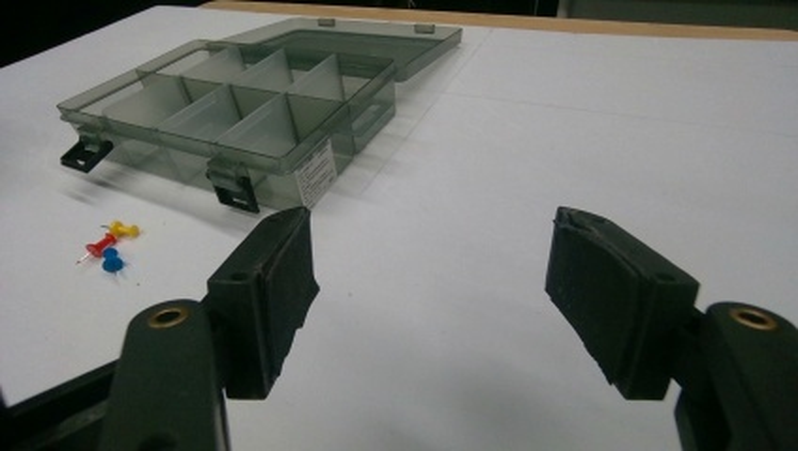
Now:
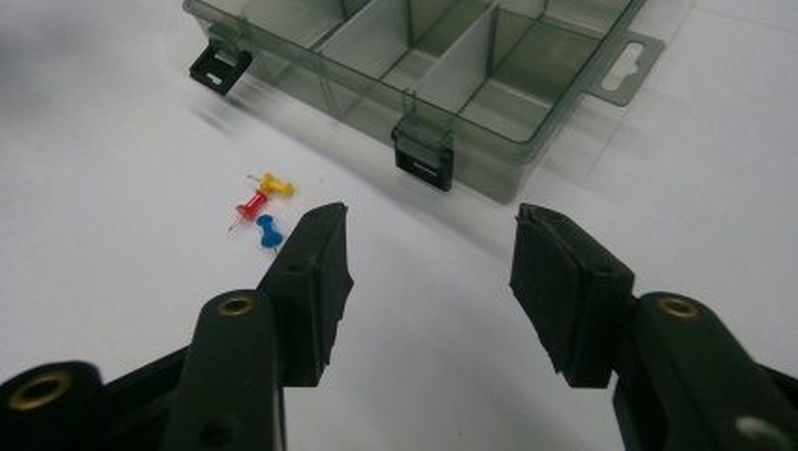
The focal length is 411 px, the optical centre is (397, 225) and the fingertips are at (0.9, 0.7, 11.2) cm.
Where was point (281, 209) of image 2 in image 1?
[127, 246]
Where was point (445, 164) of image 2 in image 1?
[244, 188]
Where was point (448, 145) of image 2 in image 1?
[244, 174]
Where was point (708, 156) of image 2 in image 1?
[445, 170]
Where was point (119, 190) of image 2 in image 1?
out of view
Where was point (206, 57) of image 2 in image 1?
[76, 149]
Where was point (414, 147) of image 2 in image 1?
[223, 181]
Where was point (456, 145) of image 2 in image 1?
[252, 175]
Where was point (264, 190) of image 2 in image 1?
[114, 234]
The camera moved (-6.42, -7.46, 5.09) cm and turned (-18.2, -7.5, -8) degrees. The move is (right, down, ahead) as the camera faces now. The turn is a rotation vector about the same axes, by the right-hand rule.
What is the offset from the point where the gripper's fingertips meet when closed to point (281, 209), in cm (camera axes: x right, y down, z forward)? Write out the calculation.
In image 1: (127, 246)
Lens distortion: small
With the camera's turn undone = (127, 246) rotated by (18.2, 7.5, 8) degrees = (197, 82)
Parallax in y = 82 - 209 = -127 px
Pixels from centre = 82 - 225 = -143 px
Depth = (focal length * move down - pixels from centre * move ahead) / parallax = (411 * (-7.46) - (-143) * 5.09) / (-127) = (-3066.06 - (-727.87)) / (-127) = -2338.19 / (-127) = 18.4 cm
Right of the camera = (x - centre x) * depth / focal length = (281 - 397) * 18.4 / 411 = -5.2 cm
Down from the camera = (y - centre y) * depth / focal length = (209 - 225) * 18.4 / 411 = -0.7 cm
From the fingertips = (right, down, depth) - fingertips = (-5.2, -0.7, 18.4) - (0.9, 0.7, 11.2) = (-6.1, -1.4, 7.2) cm
If I closed now, would that point be between the fingertips? no
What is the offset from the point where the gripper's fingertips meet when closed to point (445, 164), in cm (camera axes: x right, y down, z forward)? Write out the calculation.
In image 1: (244, 188)
Lens distortion: small
With the camera's turn undone = (244, 188) rotated by (18.2, 7.5, 8) degrees = (308, 33)
Parallax in x = 308 - 445 = -137 px
Pixels from centre = 308 - 397 = -89 px
Depth = (focal length * move right - pixels from centre * move ahead) / parallax = (411 * (-6.42) - (-89) * 5.09) / (-137) = (-2638.62 - (-453.01)) / (-137) = -2185.61 / (-137) = 16.0 cm
Right of the camera = (x - centre x) * depth / focal length = (445 - 397) * 16.0 / 411 = 1.9 cm
Down from the camera = (y - centre y) * depth / focal length = (164 - 225) * 16.0 / 411 = -2.4 cm
From the fingertips = (right, down, depth) - fingertips = (1.9, -2.4, 16.0) - (0.9, 0.7, 11.2) = (1.0, -3.1, 4.8) cm
If I closed now, would that point be between the fingertips? no
